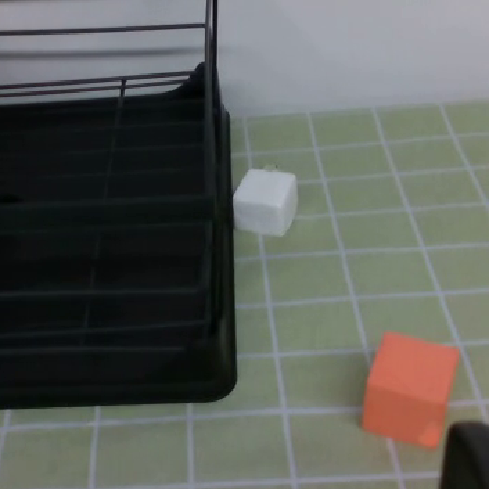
width of the orange cube ... 3.7 cm
the orange cube camera range ... 39.5 cm
